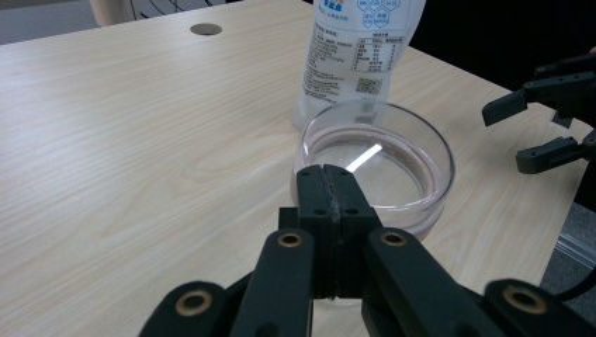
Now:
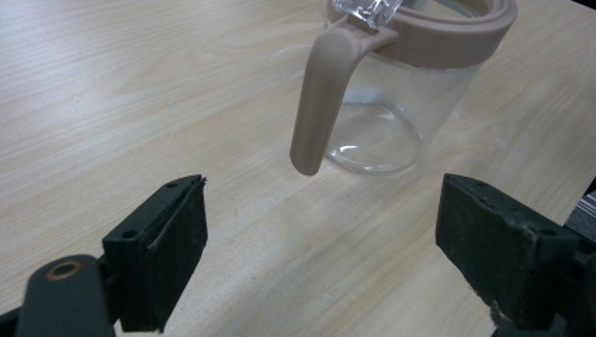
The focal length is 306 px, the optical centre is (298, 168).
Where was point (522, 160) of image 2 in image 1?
[475, 275]
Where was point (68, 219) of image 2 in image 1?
out of view
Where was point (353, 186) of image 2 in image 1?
[325, 323]
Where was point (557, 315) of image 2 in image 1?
on the gripper
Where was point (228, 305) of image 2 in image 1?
out of view
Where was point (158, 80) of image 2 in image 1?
[140, 217]
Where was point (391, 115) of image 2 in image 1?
hidden
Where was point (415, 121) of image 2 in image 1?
hidden
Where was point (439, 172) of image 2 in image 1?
hidden
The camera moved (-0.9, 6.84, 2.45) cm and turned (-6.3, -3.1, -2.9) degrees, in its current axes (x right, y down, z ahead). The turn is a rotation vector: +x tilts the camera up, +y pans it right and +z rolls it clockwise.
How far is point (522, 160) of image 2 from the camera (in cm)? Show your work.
Same point in image 1: (475, 275)
Lens distortion: small
With the camera's turn undone = (475, 275) rotated by (6.3, 3.1, 2.9) degrees = (486, 250)
Shift in y = 250 − 160 = 90 px
Pixels from centre = 250 − 168 = 82 px
Depth = (focal length × move down − pixels from centre × move ahead) / shift = (306 × 6.84 − 82 × 2.45) / 90 = (2093.04 − 200.9) / 90 = 1892.14 / 90 = 21.0 cm
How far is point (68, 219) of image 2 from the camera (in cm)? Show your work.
Same point in image 1: out of view, so can't triangulate
Estimated depth ≈ 14.9 cm
